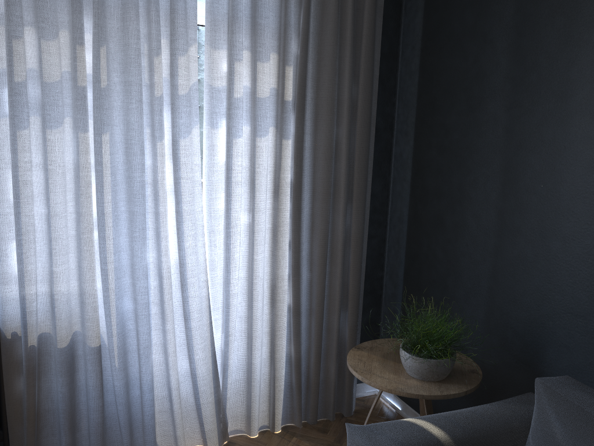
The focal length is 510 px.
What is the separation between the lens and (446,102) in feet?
8.57

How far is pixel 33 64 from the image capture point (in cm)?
210

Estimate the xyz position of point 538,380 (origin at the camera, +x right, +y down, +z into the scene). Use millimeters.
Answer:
(835, 515, 1781)

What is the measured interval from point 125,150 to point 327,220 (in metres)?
1.06

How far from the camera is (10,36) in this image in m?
2.01

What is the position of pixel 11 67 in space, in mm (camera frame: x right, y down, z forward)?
(-1123, -646, 2025)

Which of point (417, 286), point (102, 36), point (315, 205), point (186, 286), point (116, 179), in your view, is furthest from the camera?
point (417, 286)

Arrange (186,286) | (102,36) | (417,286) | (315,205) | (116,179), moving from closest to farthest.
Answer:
1. (102,36)
2. (116,179)
3. (186,286)
4. (315,205)
5. (417,286)

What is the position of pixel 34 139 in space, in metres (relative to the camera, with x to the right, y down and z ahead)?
(-1.09, -0.38, 2.14)

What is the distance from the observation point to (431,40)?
2.70m

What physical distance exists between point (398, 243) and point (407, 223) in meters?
0.15

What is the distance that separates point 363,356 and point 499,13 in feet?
5.42

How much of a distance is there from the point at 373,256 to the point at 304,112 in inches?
40.6

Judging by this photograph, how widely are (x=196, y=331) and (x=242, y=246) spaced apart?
0.47 meters

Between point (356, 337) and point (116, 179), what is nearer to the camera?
point (116, 179)

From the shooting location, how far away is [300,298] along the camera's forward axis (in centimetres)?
273

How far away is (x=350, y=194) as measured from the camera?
2.80 m

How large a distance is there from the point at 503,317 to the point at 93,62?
2.09 m

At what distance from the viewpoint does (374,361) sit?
2325mm

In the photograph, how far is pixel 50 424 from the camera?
2369mm

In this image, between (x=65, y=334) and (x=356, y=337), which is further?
(x=356, y=337)

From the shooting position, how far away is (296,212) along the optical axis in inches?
104
